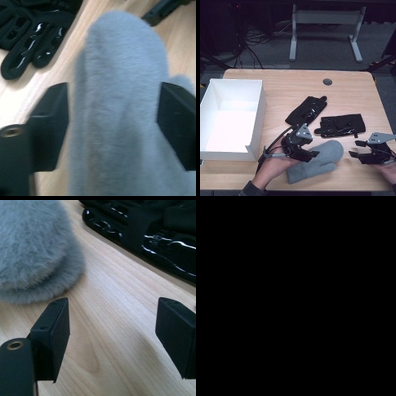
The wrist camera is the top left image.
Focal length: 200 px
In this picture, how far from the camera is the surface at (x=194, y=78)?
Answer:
22.9 cm.
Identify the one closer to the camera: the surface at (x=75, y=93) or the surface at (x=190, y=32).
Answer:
The surface at (x=75, y=93).
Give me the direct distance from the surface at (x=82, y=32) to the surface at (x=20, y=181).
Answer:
21.8 cm.
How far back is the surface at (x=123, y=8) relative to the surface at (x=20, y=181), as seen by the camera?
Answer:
22.1 cm.
